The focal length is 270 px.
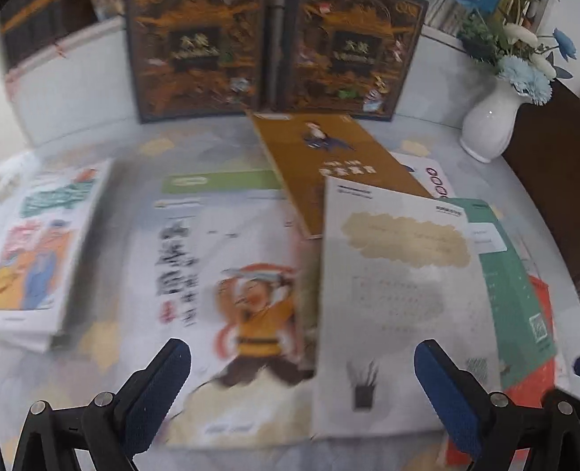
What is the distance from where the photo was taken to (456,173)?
1.150 feet

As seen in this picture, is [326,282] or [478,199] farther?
[478,199]

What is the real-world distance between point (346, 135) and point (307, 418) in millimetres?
326

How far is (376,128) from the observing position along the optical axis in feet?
1.288

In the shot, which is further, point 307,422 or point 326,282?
point 326,282

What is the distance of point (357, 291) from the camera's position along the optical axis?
197 millimetres

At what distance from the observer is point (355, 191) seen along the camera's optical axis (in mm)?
257

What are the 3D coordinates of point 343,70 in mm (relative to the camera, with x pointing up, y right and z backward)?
(236, 73, -333)

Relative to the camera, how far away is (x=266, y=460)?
0.454ft

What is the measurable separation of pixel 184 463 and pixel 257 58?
437mm

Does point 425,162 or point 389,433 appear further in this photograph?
point 425,162

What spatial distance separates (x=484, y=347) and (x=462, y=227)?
0.126 metres

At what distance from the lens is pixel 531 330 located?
186 millimetres

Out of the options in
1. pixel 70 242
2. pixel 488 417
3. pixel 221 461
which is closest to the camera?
pixel 488 417

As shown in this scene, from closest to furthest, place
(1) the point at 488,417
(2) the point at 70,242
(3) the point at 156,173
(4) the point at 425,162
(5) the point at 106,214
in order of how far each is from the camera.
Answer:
(1) the point at 488,417 → (2) the point at 70,242 → (5) the point at 106,214 → (3) the point at 156,173 → (4) the point at 425,162

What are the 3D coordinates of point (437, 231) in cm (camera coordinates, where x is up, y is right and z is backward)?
(0.7, 14.4, -24.0)

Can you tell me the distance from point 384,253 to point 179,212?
0.187 meters

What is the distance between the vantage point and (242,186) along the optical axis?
0.877 feet

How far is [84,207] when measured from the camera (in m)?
0.221

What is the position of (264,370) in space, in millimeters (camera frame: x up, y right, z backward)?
(-91, -18, -169)

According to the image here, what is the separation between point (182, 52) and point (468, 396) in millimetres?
422

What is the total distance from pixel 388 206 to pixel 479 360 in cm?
16.6

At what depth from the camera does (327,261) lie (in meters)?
0.210
